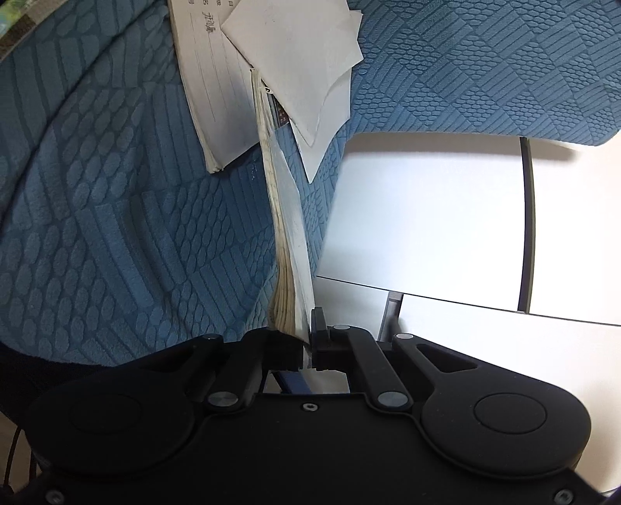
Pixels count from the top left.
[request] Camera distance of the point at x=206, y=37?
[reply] 15 cm.
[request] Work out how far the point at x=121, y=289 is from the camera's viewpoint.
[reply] 13 cm.
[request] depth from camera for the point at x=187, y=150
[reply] 17 cm.
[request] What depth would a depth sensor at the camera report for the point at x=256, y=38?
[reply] 20 cm.
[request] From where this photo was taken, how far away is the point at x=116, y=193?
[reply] 12 cm.
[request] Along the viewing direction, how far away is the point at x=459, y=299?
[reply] 42 cm.
